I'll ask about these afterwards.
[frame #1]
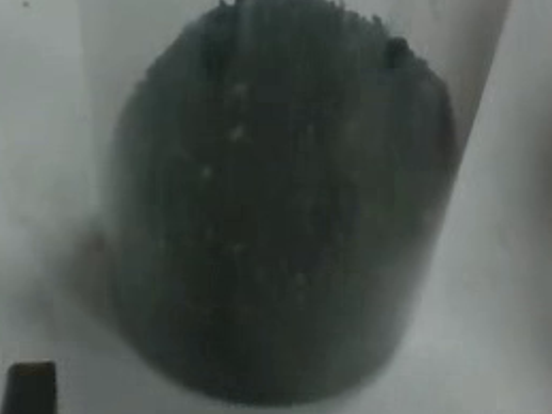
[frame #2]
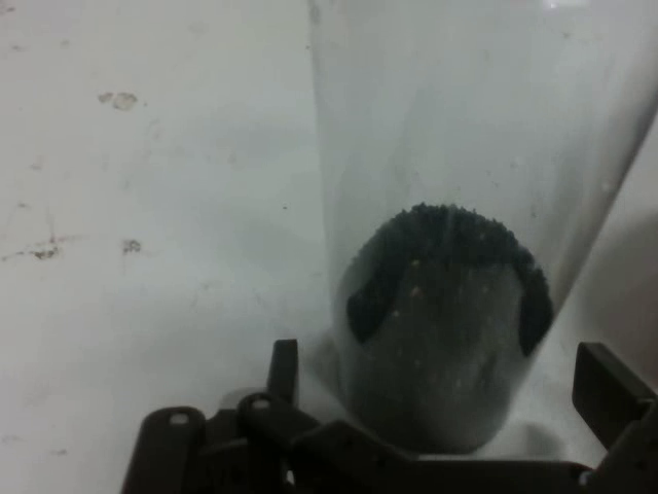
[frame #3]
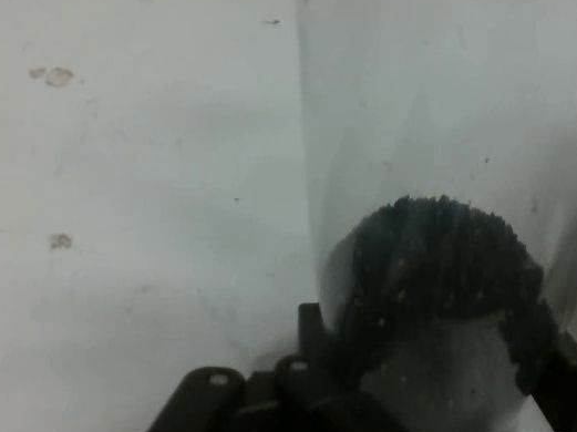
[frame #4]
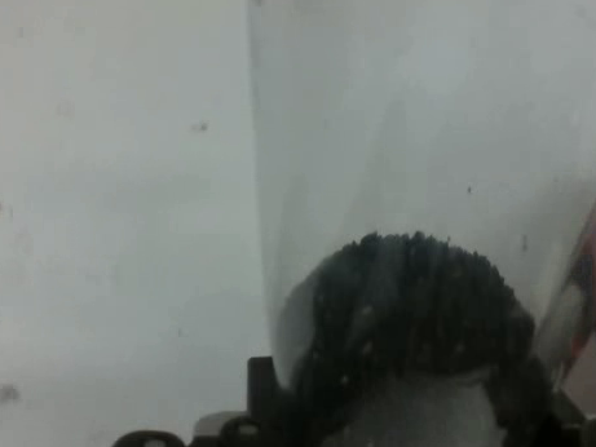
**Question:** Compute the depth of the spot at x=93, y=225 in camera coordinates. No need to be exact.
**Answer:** 33 centimeters

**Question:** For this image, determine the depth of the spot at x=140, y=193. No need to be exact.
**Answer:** 34 centimeters

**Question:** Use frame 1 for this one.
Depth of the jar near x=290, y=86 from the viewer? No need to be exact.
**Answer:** 18 centimeters

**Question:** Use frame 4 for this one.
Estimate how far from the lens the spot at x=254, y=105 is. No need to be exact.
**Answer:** 38 centimeters

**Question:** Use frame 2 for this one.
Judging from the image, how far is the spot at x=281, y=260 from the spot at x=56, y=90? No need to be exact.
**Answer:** 16 centimeters

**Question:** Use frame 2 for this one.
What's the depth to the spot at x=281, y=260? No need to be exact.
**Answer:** 25 centimeters

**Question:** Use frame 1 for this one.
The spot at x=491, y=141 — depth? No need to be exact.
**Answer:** 29 centimeters

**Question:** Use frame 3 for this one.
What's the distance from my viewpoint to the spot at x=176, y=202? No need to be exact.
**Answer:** 26 centimeters

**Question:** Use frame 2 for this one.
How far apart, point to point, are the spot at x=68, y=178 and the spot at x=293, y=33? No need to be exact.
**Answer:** 15 centimeters

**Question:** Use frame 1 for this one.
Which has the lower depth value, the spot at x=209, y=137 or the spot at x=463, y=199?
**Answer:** the spot at x=209, y=137

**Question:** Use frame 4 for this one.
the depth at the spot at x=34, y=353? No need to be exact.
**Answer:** 29 centimeters

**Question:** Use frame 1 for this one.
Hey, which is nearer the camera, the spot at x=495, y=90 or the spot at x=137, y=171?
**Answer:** the spot at x=137, y=171

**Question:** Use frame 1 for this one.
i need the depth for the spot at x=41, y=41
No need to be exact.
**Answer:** 30 centimeters

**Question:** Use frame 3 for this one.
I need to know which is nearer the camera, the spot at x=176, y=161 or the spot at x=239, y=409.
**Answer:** the spot at x=239, y=409

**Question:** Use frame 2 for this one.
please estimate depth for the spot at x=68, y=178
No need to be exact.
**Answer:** 28 centimeters

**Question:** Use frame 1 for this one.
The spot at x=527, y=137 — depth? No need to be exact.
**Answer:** 29 centimeters

